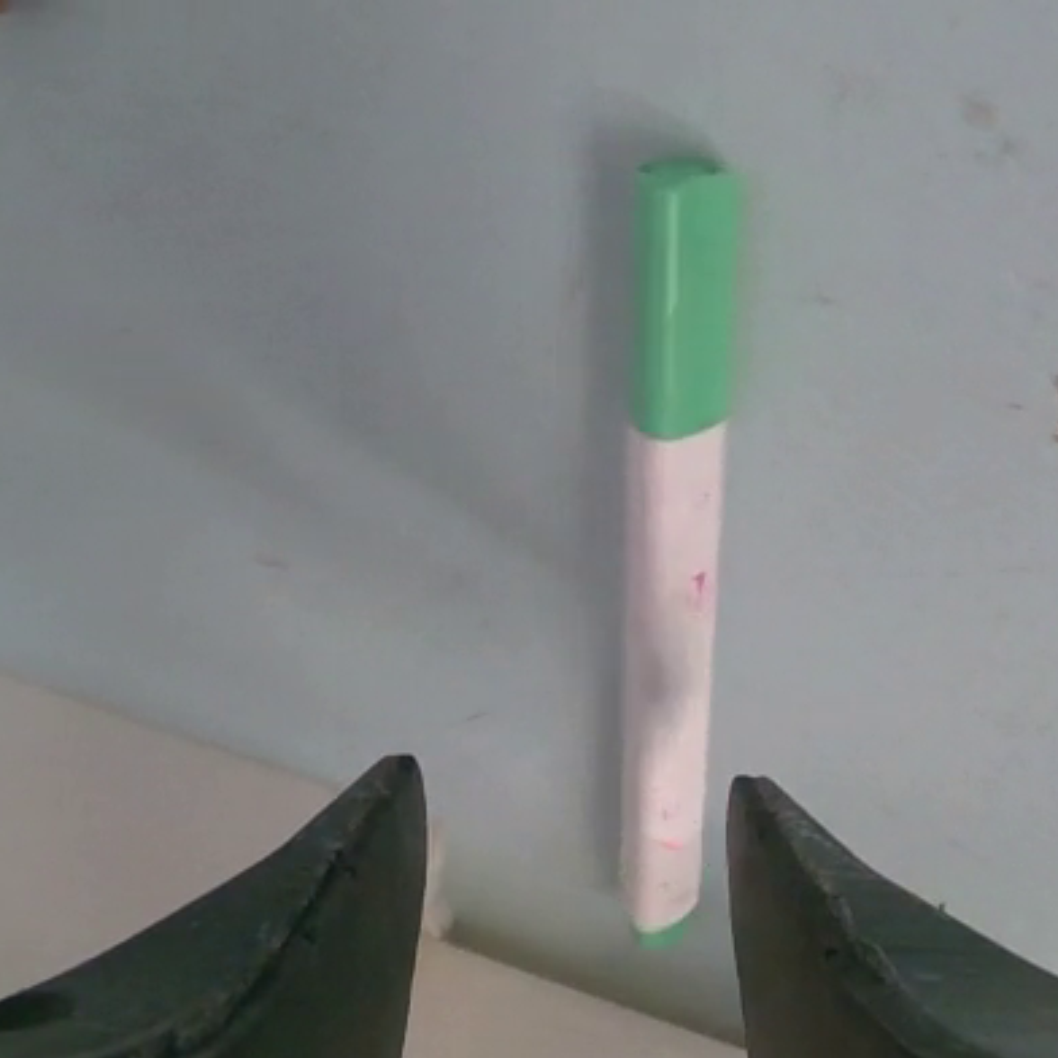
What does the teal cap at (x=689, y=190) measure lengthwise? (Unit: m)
0.031 m.
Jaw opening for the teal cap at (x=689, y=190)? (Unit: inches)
0.4 in.
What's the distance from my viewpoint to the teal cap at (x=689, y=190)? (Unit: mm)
126 mm.
